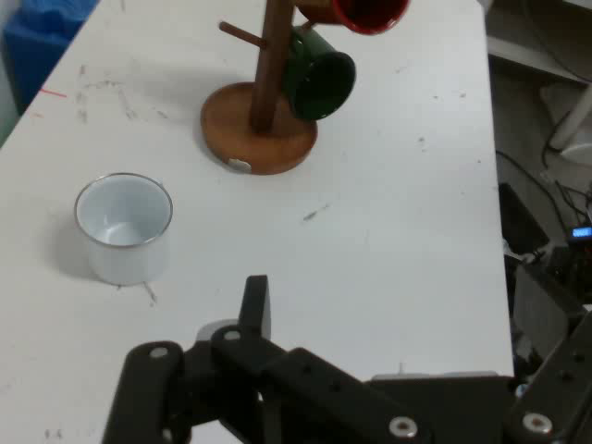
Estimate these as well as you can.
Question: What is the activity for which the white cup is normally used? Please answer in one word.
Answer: Drinking

Question: How far is the white mug at x=122, y=228 from where the picture was taken (centimeters)? Reply in plain English.
Answer: 56.7 cm, roughly.

Question: Estimate how far the green mug at x=318, y=75 lies from the white mug at x=122, y=228 in the physical scene. (Unit: centimeters) Reply in plain English.
Answer: I'd say 27.3 cm.

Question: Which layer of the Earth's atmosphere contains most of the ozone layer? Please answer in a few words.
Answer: The stratosphere

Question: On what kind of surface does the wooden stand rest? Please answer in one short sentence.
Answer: The wooden stand rests on a white tabletop with some scuff marks.

Question: Find the depth of the spot at x=578, y=121. (Unit: centimeters) Reply in plain English.
Answer: Somewhere near 152.8 cm.

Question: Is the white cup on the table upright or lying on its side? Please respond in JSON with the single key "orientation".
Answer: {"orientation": "upright"}

Question: Which sits further from the lens, the green mug at x=318, y=75 or the spot at x=80, y=43? Reply in plain English.
Answer: That's the spot at x=80, y=43.

